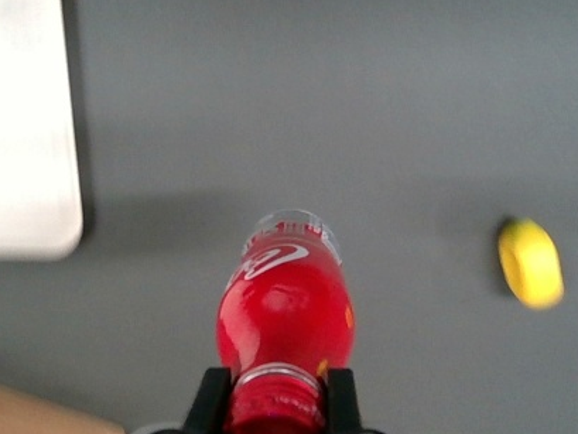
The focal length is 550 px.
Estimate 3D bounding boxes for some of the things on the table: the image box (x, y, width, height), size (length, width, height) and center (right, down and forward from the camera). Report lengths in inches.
yellow object: [497, 219, 67, 91]; [3.1, 1.8, 2.0]; [8.7, 1.6, 19.8] in

